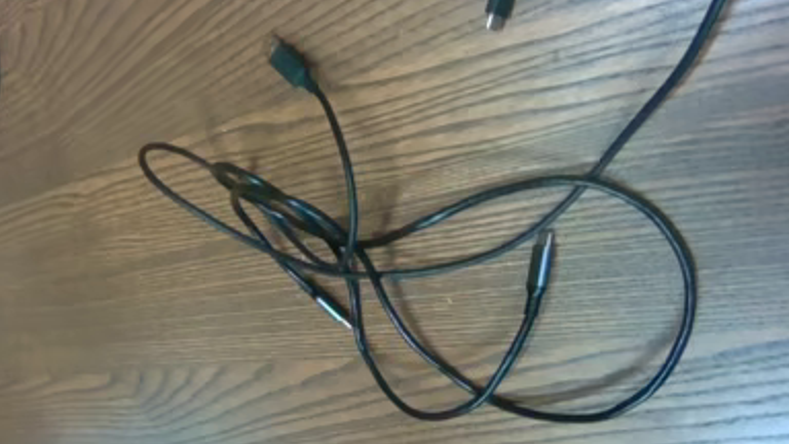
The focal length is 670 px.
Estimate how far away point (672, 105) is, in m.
0.290
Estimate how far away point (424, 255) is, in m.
0.378
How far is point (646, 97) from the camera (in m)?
0.294
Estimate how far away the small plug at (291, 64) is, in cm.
37.8
